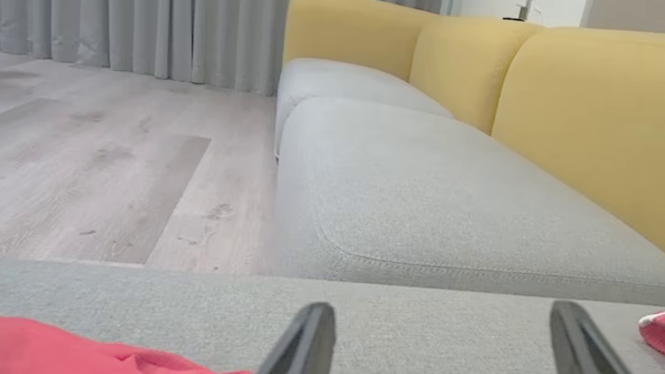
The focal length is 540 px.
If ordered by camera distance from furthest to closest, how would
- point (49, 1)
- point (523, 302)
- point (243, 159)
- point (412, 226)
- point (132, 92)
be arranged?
point (49, 1)
point (132, 92)
point (243, 159)
point (412, 226)
point (523, 302)

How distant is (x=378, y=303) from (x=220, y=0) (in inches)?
133.35

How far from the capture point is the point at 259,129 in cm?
268.6

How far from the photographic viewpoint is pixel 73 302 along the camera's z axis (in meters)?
0.36

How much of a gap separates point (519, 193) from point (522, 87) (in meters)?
0.77

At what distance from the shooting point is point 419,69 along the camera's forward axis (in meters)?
2.62

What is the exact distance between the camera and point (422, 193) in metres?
0.75

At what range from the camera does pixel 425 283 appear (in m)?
0.61

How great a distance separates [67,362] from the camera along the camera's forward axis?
0.23 metres

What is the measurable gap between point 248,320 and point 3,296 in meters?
0.15

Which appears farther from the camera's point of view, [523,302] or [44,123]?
[44,123]

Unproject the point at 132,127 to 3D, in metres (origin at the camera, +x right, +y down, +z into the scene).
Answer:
(-0.756, -0.217, 2.347)

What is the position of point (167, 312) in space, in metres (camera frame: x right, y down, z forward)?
(-0.103, 0.080, 0.359)

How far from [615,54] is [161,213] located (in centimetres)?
116.3

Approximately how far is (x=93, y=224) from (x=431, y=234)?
3.295ft

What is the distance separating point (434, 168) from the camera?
2.914 ft

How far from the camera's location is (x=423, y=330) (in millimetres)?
363

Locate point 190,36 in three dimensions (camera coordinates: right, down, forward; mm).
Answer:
(-802, -860, 3566)

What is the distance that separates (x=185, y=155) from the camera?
206.9 centimetres

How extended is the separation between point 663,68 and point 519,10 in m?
1.54

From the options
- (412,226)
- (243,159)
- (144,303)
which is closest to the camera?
(144,303)

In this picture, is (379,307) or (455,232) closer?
(379,307)

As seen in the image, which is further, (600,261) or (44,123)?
(44,123)
